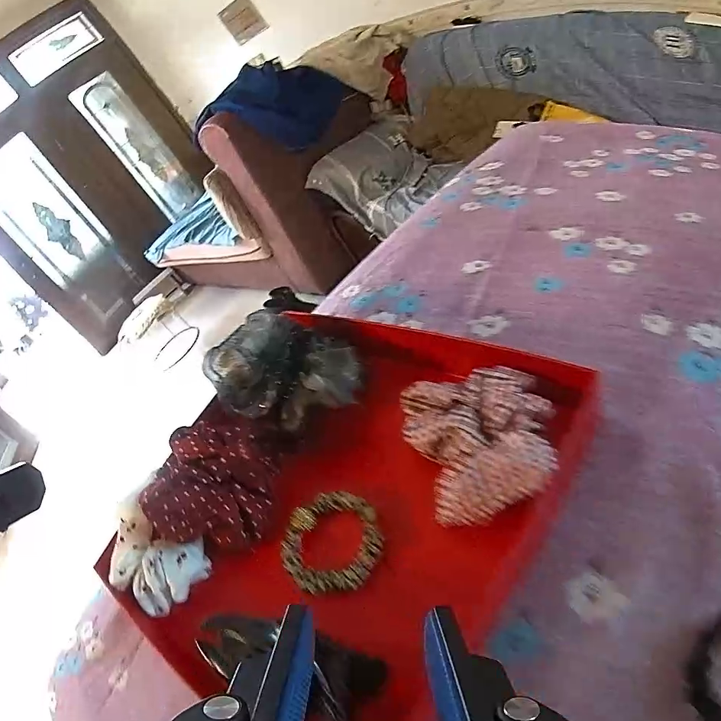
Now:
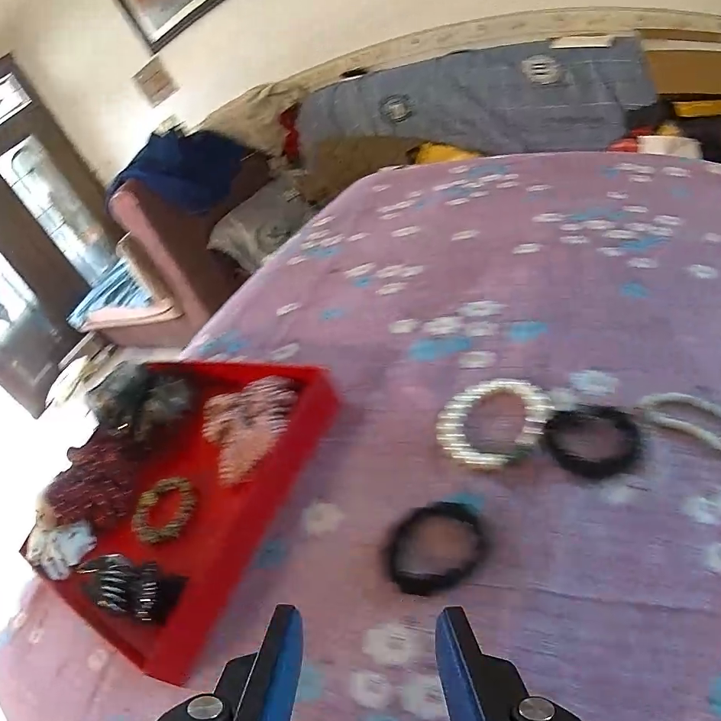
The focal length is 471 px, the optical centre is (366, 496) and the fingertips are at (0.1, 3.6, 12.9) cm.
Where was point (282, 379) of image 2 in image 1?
[525, 376]
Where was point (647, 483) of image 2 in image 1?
out of view
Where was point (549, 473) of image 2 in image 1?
out of view
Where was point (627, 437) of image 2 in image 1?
out of view
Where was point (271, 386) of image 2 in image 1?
[510, 384]
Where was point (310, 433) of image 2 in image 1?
[573, 464]
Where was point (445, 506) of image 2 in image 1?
out of view
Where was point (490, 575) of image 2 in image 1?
out of view
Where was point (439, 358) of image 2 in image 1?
[715, 383]
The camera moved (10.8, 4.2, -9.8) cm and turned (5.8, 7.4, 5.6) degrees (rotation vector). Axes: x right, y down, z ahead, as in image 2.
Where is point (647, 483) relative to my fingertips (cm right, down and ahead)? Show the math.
Same point in image 1: out of view, so can't triangulate
Depth by eye ≈ 22.0 cm
Right of the camera ≈ 15.1 cm
Down from the camera ≈ -0.7 cm
From the fingertips = (right, down, depth) - fingertips = (15.1, -0.7, 22.0) - (0.1, 3.6, 12.9) = (15.0, -4.3, 9.1) cm
Between the fingers? no
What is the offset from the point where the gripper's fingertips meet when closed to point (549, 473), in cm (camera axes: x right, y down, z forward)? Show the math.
Same point in image 1: out of view, so can't triangulate
Depth by eye ≈ 24.7 cm
Right of the camera ≈ 10.1 cm
Down from the camera ≈ -1.3 cm
From the fingertips = (right, down, depth) - fingertips = (10.1, -1.3, 24.7) - (0.1, 3.6, 12.9) = (10.0, -4.9, 11.8) cm
Between the fingers? no
